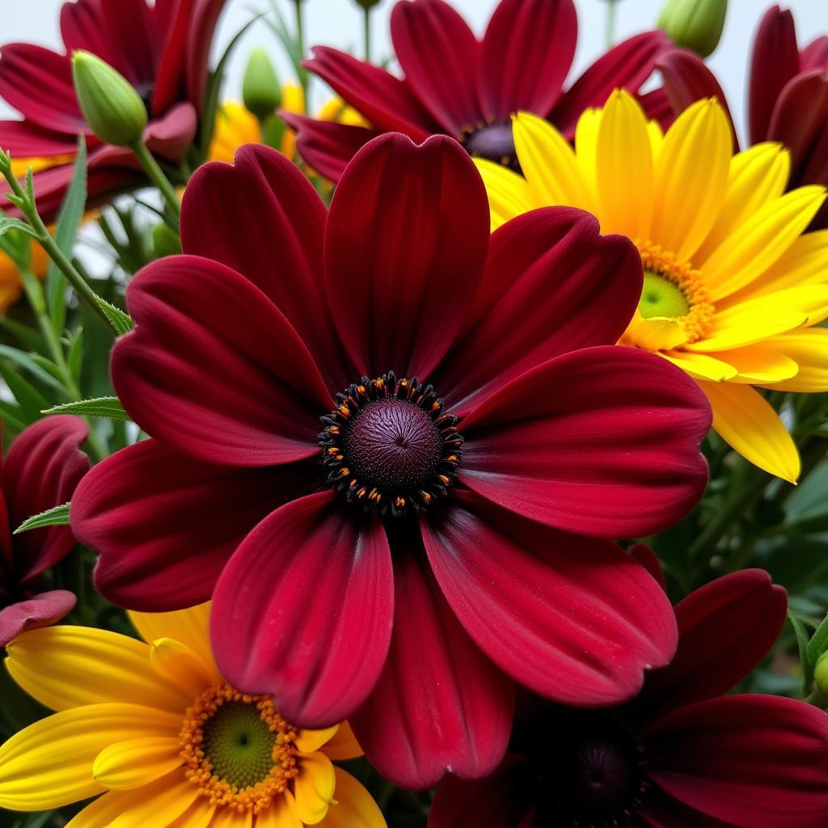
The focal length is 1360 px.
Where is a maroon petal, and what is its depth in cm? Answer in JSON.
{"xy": [433, 690], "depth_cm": 16.4}
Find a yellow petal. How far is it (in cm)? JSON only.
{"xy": [89, 669], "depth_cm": 18.2}
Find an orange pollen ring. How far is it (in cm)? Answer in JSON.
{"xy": [205, 766], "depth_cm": 19.3}
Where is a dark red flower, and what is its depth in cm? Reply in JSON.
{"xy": [394, 458], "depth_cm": 17.8}
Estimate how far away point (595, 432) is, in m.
0.172
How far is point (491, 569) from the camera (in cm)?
17.4
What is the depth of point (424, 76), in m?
0.237
